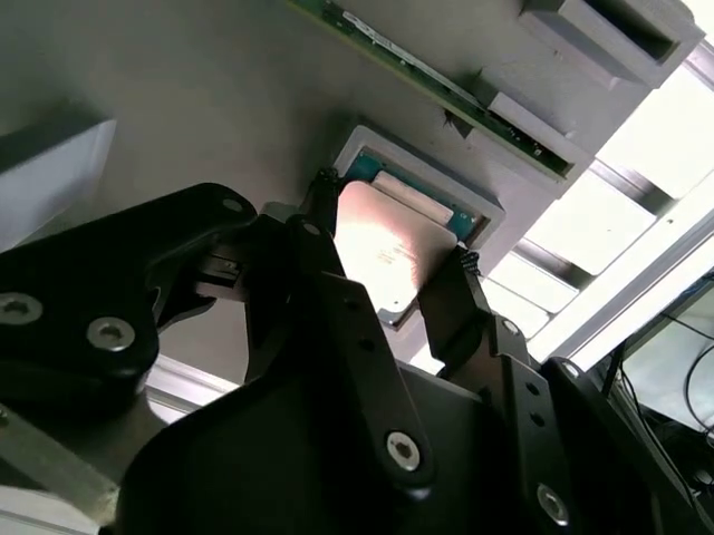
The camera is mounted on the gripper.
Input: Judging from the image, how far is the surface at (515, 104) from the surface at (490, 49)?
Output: 2.5 cm
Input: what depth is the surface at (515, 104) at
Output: 11.5 cm
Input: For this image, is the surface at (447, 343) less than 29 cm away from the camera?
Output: Yes
